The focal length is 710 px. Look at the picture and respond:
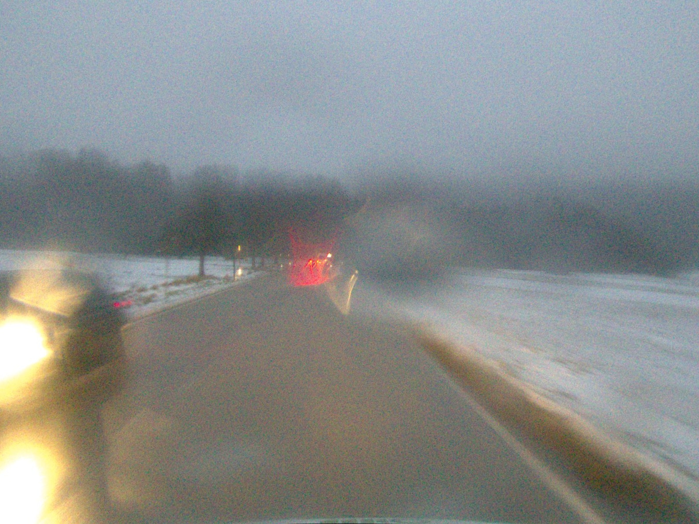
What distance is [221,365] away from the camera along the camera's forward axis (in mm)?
10249

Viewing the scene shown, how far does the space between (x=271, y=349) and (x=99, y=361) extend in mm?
3858

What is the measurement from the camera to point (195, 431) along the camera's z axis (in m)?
6.43

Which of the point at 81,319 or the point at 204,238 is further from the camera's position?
the point at 204,238

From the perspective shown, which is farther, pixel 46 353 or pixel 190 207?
pixel 190 207

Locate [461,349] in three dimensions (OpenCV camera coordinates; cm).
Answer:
(194, 144, 1222)

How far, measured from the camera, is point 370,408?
7.38 meters

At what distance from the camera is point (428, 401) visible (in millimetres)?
7727

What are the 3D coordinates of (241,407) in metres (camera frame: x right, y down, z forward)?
(-1.12, 1.44, 7.30)

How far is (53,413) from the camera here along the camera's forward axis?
7879 mm

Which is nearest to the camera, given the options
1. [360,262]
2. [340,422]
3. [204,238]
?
[340,422]

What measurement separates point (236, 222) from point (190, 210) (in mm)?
3650

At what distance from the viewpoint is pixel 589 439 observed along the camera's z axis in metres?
6.16

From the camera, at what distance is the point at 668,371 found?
14438 mm

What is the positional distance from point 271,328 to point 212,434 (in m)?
9.51

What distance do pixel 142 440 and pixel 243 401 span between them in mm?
1750

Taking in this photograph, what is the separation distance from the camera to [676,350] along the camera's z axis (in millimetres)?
20170

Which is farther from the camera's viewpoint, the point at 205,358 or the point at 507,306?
the point at 507,306

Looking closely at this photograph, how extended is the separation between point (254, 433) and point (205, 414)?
0.86 meters

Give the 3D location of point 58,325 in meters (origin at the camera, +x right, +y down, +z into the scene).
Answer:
(-3.31, 0.69, 7.98)

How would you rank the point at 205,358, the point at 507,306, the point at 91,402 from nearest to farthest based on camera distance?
the point at 91,402
the point at 205,358
the point at 507,306

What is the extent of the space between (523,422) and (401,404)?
51.8 inches

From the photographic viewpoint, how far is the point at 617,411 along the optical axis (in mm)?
8043
